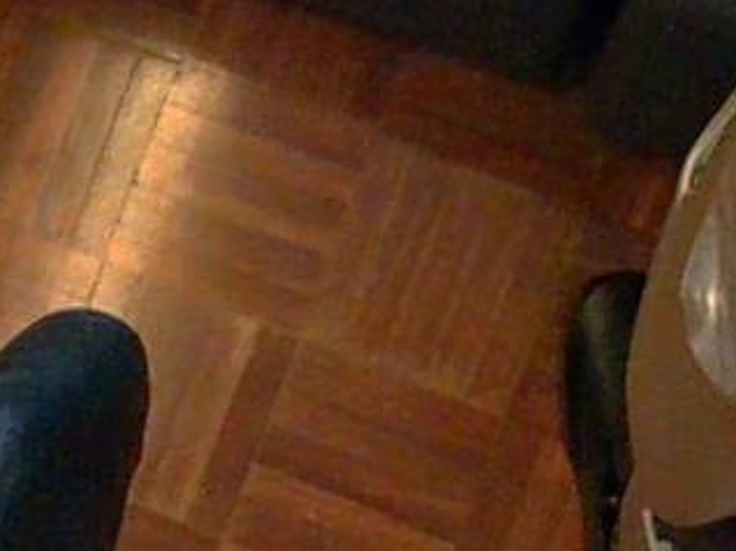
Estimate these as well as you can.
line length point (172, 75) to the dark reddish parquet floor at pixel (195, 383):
19.1 cm
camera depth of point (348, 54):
58.0 cm
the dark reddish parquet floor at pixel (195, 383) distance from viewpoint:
58.1 cm
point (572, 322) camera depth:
55.0 cm
